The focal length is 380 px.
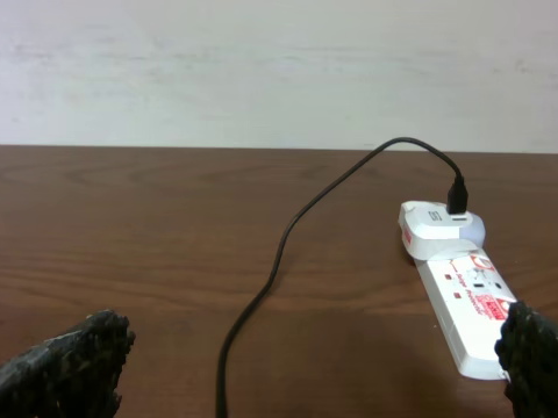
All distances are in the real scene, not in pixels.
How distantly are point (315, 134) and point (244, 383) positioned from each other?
16.77 inches

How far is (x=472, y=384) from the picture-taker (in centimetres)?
25.1

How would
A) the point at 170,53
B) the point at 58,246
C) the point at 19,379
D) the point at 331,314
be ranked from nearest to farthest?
the point at 19,379 → the point at 331,314 → the point at 58,246 → the point at 170,53

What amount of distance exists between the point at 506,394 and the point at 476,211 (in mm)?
243

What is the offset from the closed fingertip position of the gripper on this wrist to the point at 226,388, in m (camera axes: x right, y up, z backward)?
(-0.042, -0.089, -0.166)

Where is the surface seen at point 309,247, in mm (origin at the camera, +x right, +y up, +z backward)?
(33, -40, -390)

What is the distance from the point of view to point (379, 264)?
0.363 metres

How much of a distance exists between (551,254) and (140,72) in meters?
0.581

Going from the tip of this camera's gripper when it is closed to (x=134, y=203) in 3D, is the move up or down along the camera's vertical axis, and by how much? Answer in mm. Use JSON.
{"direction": "up", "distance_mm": 41}

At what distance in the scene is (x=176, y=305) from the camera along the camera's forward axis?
33.0 cm

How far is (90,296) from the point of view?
34.5 cm

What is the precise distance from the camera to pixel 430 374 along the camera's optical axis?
26.0 centimetres

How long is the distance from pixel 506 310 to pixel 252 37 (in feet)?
1.525

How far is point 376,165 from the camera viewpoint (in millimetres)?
548

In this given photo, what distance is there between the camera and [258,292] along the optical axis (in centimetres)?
34.0

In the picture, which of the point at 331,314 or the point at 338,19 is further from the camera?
the point at 338,19

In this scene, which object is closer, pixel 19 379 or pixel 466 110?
pixel 19 379

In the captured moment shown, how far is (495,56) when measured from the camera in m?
0.527

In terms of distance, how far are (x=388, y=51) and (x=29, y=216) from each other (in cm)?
51.6

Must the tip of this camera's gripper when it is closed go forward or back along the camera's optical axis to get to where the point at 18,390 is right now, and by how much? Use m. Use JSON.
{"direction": "back", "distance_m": 0.030}

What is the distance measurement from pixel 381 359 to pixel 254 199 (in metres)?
0.262

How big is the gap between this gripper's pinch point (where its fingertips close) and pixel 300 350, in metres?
0.203

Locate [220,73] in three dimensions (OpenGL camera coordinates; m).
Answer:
(-0.086, 0.201, -0.565)

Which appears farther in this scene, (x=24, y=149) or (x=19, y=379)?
(x=24, y=149)

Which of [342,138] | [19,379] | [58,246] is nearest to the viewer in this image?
[19,379]

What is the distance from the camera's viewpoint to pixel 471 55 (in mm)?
528

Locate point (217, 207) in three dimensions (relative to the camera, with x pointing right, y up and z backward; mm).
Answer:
(-73, 2, -464)
